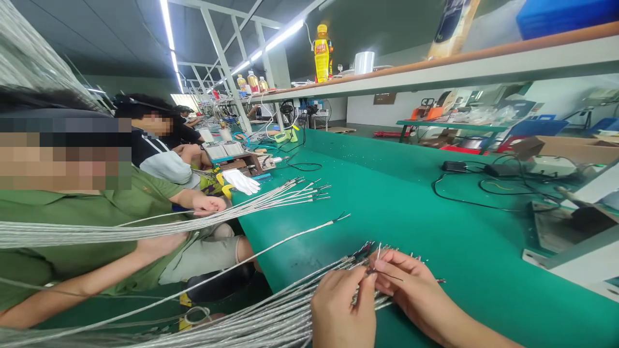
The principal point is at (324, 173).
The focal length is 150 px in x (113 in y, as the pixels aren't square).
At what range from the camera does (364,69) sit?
42.2 centimetres

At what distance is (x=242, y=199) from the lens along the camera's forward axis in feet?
1.719

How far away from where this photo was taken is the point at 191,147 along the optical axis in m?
1.016

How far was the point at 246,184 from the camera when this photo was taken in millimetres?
564

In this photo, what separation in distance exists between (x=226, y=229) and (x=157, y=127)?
80.4cm

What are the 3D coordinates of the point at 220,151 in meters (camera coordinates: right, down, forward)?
(-0.371, -0.106, 0.540)

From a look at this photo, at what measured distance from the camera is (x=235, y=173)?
1.850 ft

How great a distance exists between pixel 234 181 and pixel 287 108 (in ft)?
6.108

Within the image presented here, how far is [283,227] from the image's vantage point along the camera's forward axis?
0.402m

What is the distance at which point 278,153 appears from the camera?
1.008m

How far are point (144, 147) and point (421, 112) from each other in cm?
286.6

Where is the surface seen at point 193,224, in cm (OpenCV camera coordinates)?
(-32.3, 16.6, 37.5)

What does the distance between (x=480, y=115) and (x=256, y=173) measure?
107.68 inches

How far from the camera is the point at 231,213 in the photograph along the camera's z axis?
44.1 centimetres

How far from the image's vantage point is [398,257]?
23.7 cm

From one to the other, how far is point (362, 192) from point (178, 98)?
8.824m

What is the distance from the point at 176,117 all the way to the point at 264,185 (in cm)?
95.3

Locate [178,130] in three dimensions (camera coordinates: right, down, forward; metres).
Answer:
(-1.019, -0.398, 1.053)
